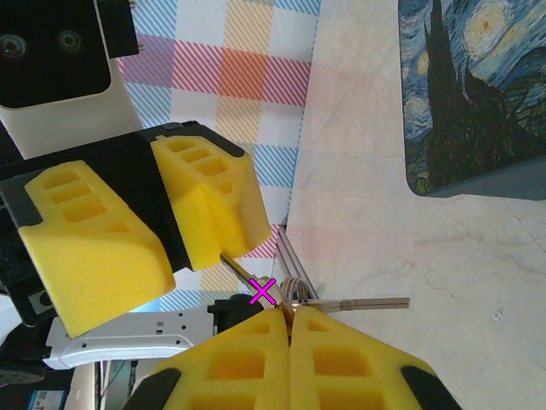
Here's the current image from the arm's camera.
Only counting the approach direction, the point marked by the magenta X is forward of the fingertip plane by 1 centimetre.
